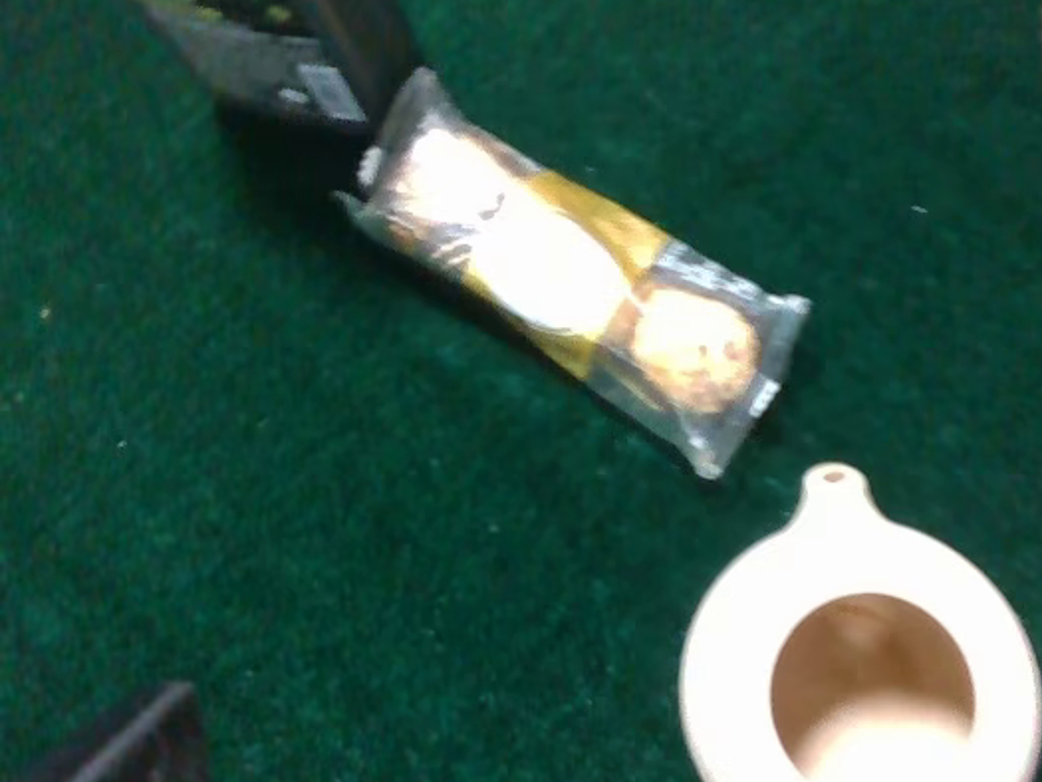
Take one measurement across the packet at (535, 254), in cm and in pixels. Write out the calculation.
Actual span ≈ 13.5 cm
Edge pixels: (368, 152), (771, 398)
Span in pixels = √((771 − 368)² + (398 − 152)²) = 472 px
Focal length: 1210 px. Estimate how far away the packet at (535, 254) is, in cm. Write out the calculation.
Depth = focal length × actual span ÷ span in pixels = 1210 × 13.5 ÷ 472 = 34.6 cm
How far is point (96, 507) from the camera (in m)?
0.357
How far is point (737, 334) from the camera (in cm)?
33.3
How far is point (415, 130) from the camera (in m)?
0.346
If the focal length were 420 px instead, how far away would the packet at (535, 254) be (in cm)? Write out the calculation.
Depth = focal length × actual span ÷ span in pixels = 420 × 13.5 ÷ 472 = 12.0 cm
